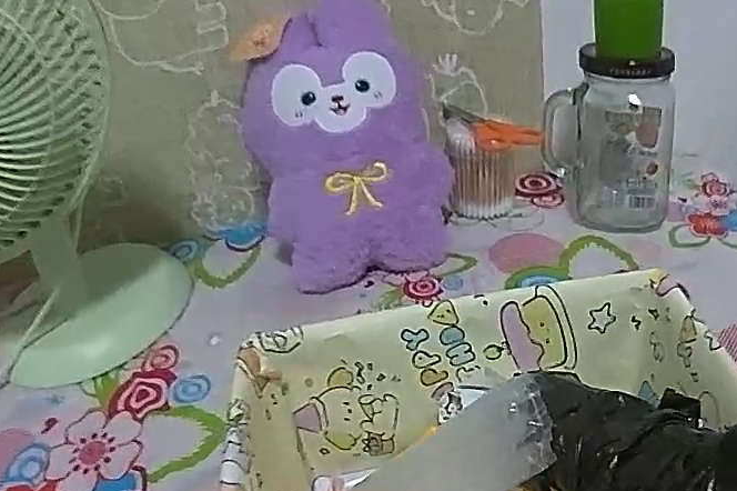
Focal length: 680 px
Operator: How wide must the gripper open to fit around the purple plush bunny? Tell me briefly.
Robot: 13 centimetres or so.
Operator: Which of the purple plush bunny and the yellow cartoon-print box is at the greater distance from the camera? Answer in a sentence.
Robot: The purple plush bunny is more distant.
